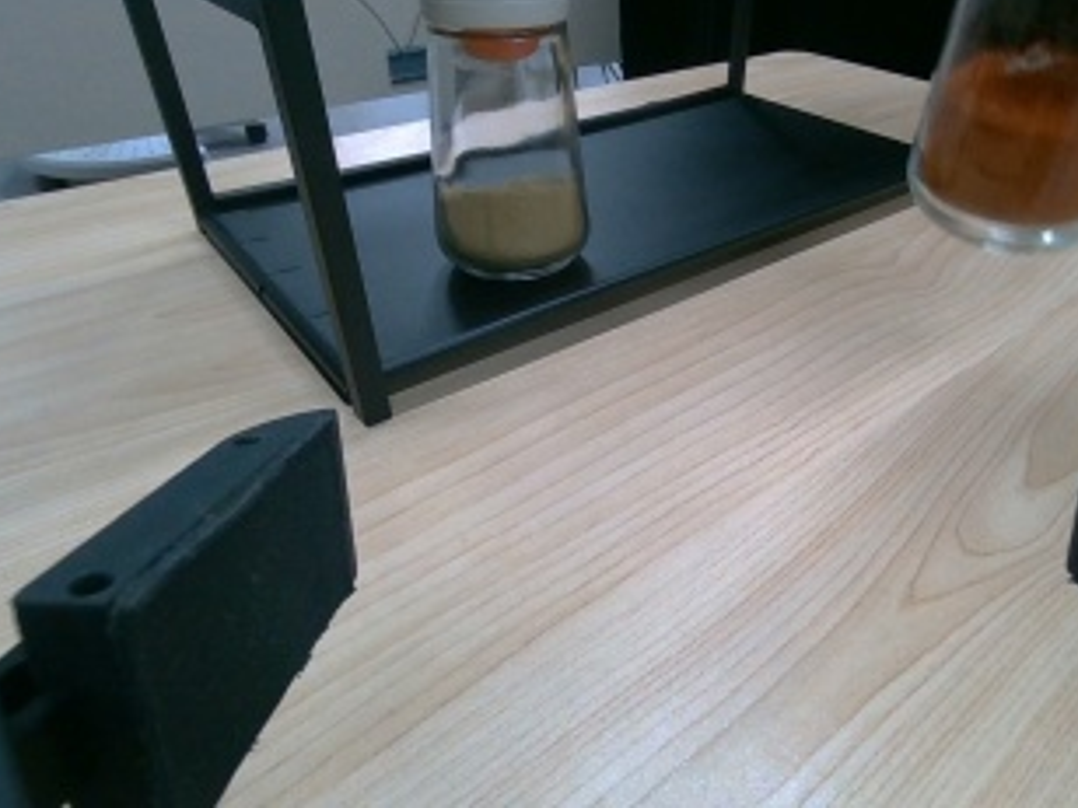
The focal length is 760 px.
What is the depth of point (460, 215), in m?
0.331
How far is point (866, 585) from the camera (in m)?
0.237
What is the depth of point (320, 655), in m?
0.210
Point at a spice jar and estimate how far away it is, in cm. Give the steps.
Pixel: (502, 117)
Edges: (432, 127), (575, 116)
Span in pixels = sqrt((575 - 432)^2 + (127 - 116)^2) = 143 px
Physical span: about 6.0 cm
Distance from the camera = focal length * physical span / span in pixels = 760 * 6.0 / 143 = 31.9 cm
